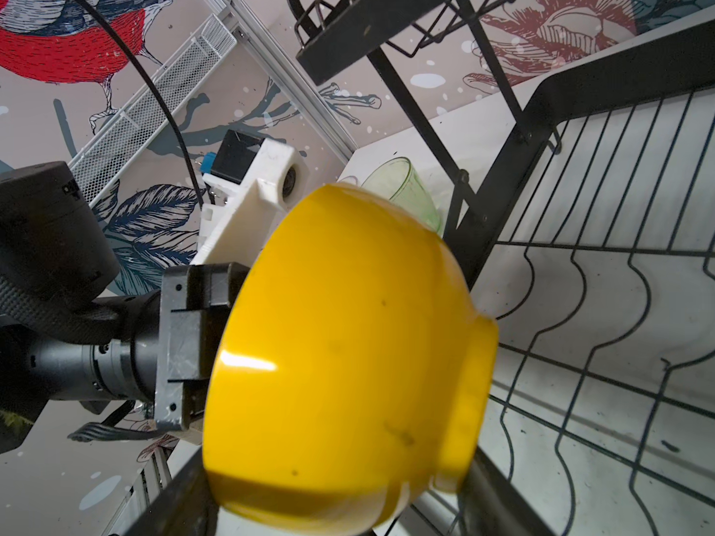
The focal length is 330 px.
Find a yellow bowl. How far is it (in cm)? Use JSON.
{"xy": [358, 349], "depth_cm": 7.3}
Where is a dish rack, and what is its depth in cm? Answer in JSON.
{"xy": [629, 241], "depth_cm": 23.1}
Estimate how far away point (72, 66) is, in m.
0.536
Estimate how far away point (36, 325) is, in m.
0.150
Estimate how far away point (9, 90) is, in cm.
49.5
